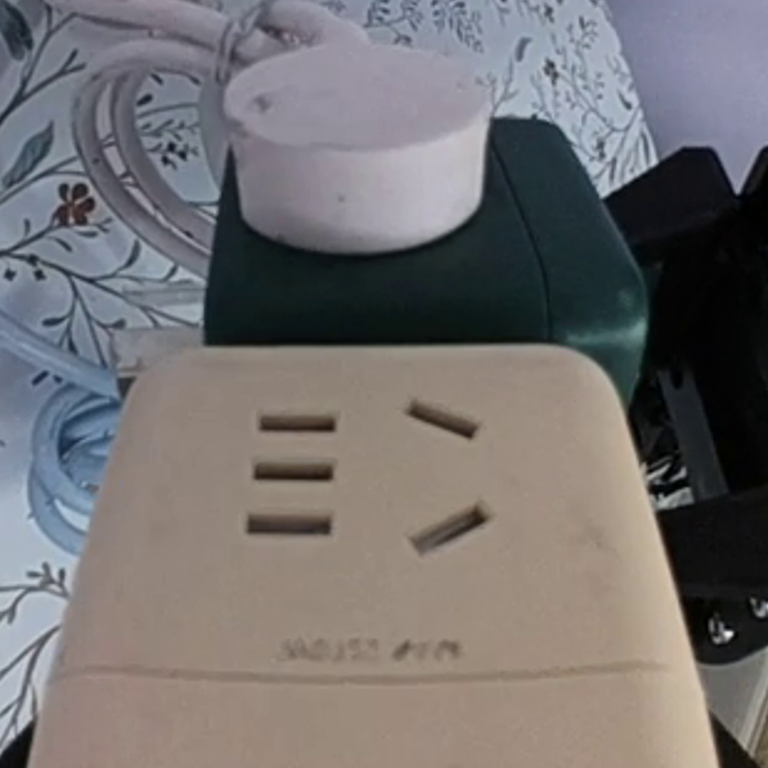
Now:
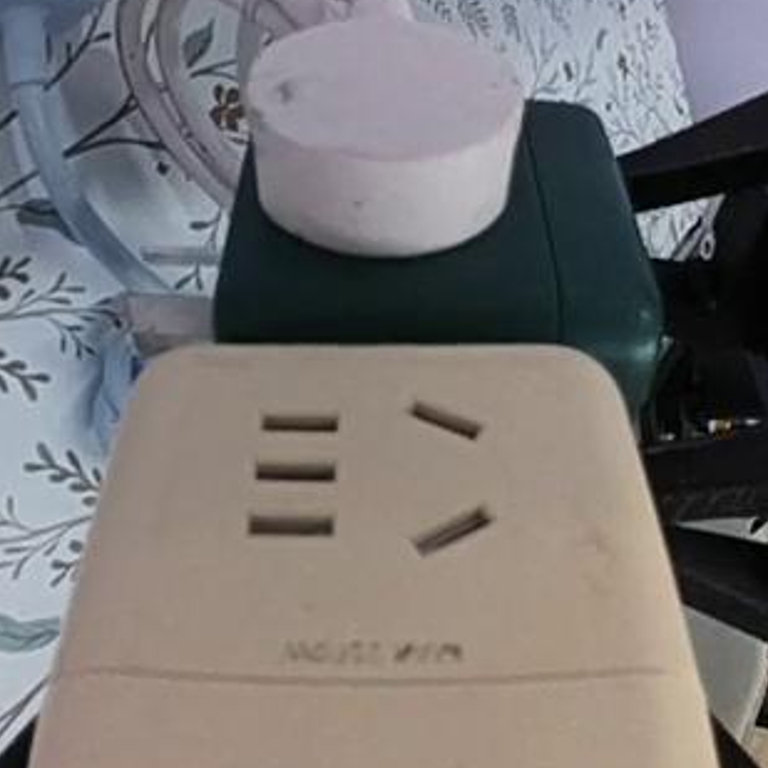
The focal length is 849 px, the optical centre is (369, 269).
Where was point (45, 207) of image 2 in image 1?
out of view
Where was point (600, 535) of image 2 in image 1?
on the gripper
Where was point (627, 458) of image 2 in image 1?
on the gripper
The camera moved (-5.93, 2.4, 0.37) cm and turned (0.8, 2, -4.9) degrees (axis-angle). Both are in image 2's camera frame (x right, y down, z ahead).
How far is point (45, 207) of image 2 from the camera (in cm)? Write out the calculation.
In image 1: out of view, so can't triangulate
Depth by eye ≈ 20.5 cm
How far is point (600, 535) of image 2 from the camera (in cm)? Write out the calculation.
In image 1: it moves with the camera, so can't triangulate
Depth by eye ≈ 7.1 cm
